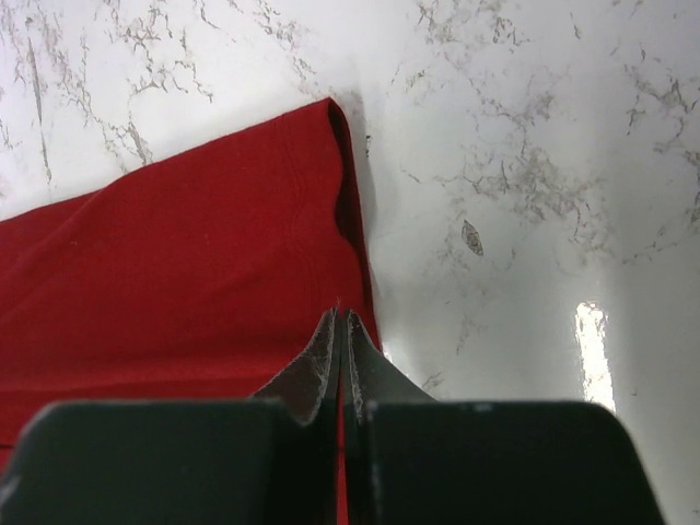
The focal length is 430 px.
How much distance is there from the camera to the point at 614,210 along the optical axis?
0.451ft

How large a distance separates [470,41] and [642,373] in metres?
0.13

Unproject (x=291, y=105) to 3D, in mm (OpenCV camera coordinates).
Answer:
(-24, -68, 184)

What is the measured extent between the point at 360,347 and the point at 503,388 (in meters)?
0.07

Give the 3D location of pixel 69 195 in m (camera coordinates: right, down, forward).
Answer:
(-0.162, -0.040, 0.247)

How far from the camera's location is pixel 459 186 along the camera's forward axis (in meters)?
0.16

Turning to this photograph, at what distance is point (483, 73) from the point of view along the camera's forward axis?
0.499ft

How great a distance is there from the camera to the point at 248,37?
0.19 metres

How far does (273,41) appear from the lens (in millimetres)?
187

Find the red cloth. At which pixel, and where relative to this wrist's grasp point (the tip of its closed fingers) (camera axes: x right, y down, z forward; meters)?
(164, 283), offset (-0.087, -0.011, 0.058)

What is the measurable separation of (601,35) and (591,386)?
0.12 m

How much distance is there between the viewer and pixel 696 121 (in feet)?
0.42

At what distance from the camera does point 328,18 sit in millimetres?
176

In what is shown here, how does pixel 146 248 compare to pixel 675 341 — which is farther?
pixel 146 248

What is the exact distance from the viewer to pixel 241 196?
188 millimetres

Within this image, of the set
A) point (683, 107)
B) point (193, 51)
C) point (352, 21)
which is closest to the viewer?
point (683, 107)

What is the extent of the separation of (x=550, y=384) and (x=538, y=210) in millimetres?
60

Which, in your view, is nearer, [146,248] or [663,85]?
[663,85]
